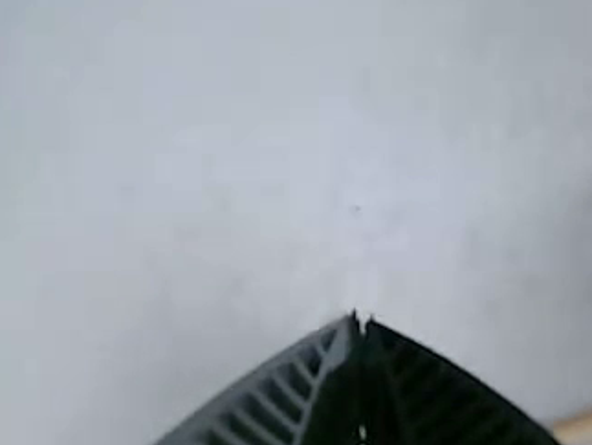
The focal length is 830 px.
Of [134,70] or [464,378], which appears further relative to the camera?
[134,70]

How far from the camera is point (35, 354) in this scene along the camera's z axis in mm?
253

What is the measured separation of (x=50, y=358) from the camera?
250 mm

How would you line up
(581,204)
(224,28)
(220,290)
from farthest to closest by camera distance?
1. (224,28)
2. (220,290)
3. (581,204)

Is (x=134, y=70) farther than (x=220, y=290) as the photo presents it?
Yes

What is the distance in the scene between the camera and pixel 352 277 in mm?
221

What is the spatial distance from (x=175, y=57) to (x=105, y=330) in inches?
4.01

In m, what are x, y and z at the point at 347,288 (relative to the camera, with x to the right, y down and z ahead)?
(0.014, 0.018, 0.221)

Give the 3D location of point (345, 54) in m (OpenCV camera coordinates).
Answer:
(0.016, -0.054, 0.264)

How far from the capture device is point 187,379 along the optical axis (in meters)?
0.227

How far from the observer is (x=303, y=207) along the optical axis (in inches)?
9.44

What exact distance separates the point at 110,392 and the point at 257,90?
0.103 metres

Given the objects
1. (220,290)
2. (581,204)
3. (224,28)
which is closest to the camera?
(581,204)

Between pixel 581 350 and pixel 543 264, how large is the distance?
24mm

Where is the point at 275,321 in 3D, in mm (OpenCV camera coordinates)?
(-5, 26, 225)

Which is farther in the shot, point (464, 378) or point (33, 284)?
point (33, 284)

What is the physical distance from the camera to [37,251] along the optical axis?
274 millimetres

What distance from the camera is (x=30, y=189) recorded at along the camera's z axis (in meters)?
0.290

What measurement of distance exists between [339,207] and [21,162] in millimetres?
125

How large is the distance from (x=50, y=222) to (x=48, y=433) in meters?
0.071

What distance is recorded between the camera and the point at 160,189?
266 mm

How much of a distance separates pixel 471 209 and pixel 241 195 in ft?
0.237

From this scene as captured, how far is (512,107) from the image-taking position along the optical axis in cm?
22.8
